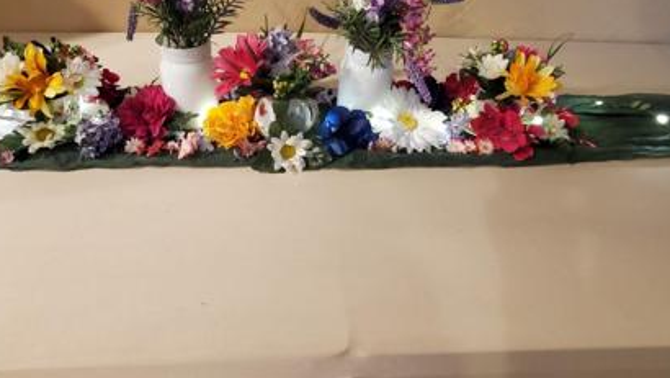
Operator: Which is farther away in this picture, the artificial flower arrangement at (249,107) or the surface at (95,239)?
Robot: The farther one is the artificial flower arrangement at (249,107).
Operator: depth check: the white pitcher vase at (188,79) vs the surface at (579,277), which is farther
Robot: The white pitcher vase at (188,79) is the more distant one.
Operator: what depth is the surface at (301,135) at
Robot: 78.8 centimetres.
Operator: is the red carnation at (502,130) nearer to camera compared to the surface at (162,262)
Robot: no
